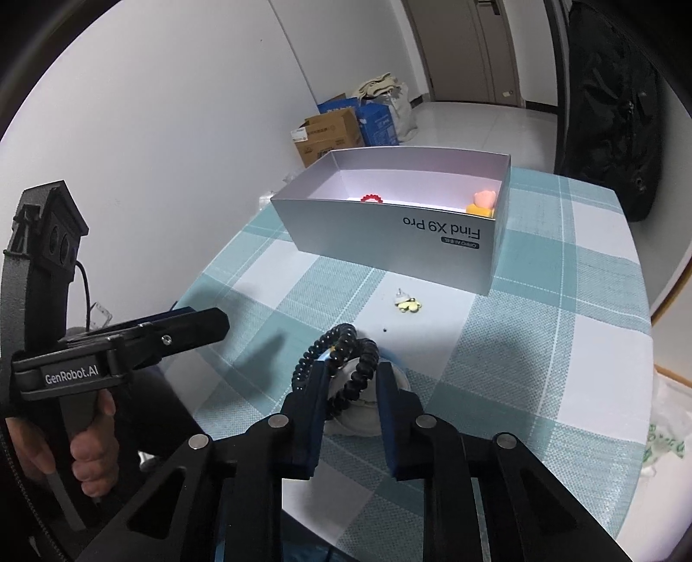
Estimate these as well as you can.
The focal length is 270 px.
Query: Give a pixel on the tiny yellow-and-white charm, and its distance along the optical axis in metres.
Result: (408, 304), 0.173 metres
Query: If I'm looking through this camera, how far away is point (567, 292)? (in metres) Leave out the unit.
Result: 0.142
